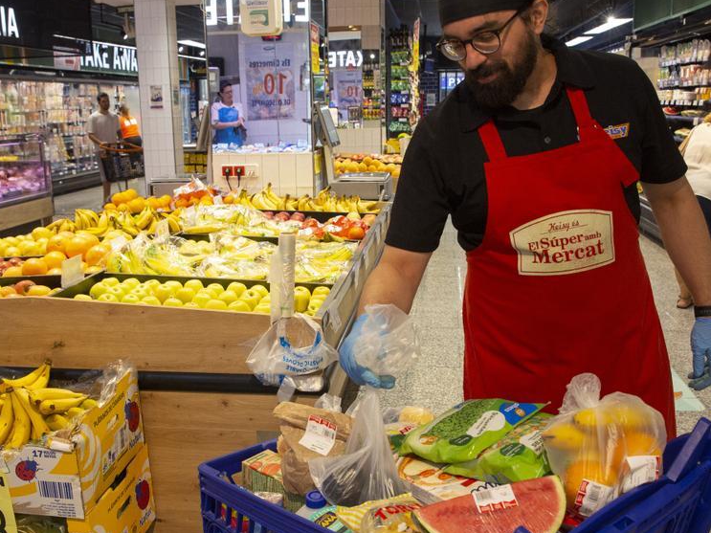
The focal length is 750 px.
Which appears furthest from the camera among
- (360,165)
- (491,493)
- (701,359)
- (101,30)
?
(101,30)

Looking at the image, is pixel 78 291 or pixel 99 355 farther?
pixel 78 291

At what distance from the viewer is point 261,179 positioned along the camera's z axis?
261 inches

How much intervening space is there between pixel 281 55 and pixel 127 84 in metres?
12.7

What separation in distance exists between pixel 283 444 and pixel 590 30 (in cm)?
1314

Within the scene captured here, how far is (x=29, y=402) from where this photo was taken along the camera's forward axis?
2054 mm

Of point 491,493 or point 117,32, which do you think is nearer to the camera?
point 491,493

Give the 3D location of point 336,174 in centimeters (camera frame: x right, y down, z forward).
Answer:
(-22, -103, 847)

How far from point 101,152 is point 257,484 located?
38.6 ft

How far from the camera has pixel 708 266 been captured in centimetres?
196

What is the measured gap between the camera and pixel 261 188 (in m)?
6.60

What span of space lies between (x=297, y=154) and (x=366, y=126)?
7.53 metres

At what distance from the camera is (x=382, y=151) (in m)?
13.3

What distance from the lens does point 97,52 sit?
15.1 metres

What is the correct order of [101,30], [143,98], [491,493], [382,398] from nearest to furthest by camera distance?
[491,493] → [382,398] → [143,98] → [101,30]

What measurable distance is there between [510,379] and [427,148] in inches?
23.8

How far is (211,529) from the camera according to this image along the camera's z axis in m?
1.12

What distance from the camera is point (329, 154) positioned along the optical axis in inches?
279

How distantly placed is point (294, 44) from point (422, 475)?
6.05 m

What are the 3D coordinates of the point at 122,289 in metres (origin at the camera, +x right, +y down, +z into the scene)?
(-0.89, 0.09, 2.85)

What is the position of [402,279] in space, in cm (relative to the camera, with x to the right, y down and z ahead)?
(11, 3, 176)

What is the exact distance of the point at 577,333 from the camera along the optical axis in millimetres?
1773
